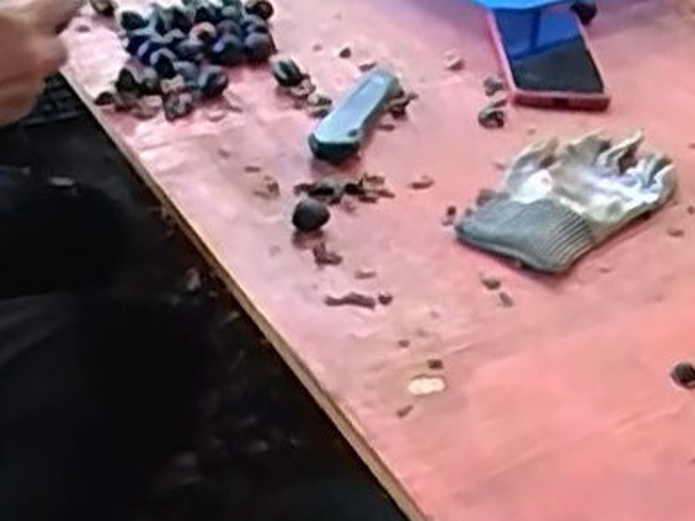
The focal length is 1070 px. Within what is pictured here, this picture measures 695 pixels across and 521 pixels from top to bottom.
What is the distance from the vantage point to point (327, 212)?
2.215 ft

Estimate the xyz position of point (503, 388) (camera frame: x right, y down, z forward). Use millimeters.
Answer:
(82, 67, 560)

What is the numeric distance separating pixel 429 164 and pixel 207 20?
25.1 centimetres

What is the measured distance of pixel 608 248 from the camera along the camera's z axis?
2.169 ft

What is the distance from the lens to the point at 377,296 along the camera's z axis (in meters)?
0.615

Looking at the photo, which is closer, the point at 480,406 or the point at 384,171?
the point at 480,406

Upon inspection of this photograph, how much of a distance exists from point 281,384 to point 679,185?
49.0 centimetres

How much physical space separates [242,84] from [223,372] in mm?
412

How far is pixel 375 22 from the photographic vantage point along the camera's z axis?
940mm

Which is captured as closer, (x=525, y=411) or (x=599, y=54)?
(x=525, y=411)

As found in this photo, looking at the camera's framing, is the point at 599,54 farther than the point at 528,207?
Yes

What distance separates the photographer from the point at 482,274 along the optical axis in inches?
25.02

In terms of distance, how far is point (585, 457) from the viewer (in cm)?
51.4

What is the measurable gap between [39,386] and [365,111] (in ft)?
0.977

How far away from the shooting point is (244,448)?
1.044 metres

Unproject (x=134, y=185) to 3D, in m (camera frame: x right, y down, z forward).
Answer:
(-0.299, -0.105, 1.505)

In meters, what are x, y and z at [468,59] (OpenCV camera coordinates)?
(0.100, -0.167, 0.890)

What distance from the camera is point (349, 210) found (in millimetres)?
686

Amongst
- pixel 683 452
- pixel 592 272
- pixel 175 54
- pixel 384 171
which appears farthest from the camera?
pixel 175 54

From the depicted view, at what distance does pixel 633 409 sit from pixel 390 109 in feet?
1.103

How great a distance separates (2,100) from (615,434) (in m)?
0.413

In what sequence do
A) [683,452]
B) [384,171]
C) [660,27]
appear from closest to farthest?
[683,452], [384,171], [660,27]

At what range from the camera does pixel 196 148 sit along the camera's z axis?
75.1 cm
